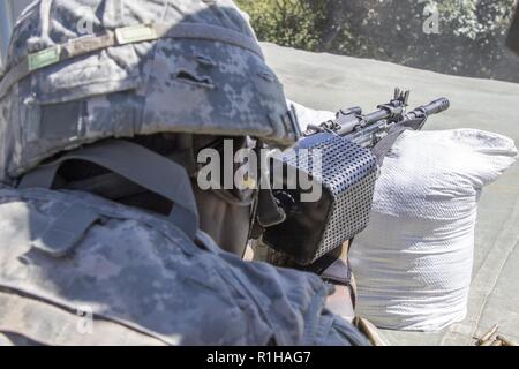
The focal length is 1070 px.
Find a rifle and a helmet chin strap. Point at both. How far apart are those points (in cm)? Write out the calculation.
Rifle: pixel (339, 177), depth ≈ 183.9 cm
Helmet chin strap: pixel (133, 172), depth ≈ 130.3 cm
Gap across the image ≈ 29.1 cm
Depth gap = 183.9 - 130.3 = 53.6 cm
Total distance = sqrt(gap across the image^2 + depth gap^2) = sqrt(29.1^2 + 53.6^2) = 61.0 cm
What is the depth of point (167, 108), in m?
1.34
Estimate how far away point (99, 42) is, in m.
1.35
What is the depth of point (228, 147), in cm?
141.7
